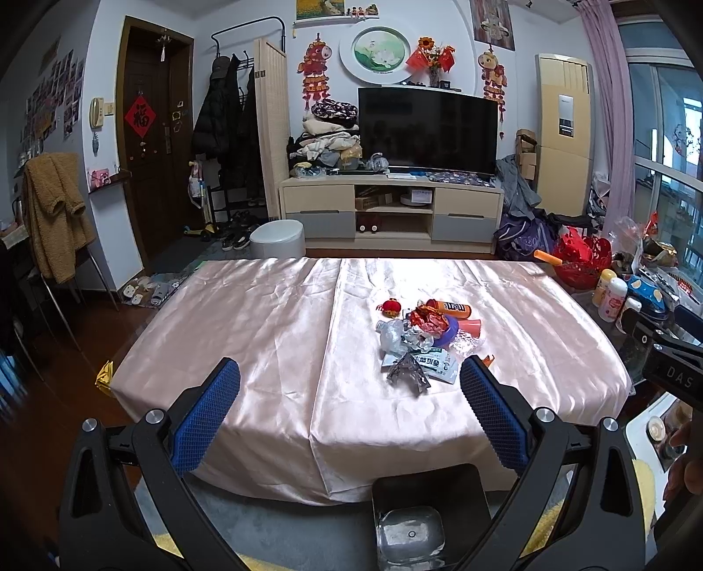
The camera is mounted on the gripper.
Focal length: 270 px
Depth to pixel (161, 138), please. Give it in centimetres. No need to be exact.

173

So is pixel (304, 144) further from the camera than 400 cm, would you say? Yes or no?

No.

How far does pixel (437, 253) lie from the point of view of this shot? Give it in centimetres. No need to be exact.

176

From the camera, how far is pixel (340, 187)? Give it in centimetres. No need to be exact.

166

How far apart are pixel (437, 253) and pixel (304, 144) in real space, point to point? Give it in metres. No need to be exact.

1.23

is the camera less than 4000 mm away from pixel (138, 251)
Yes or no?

Yes.

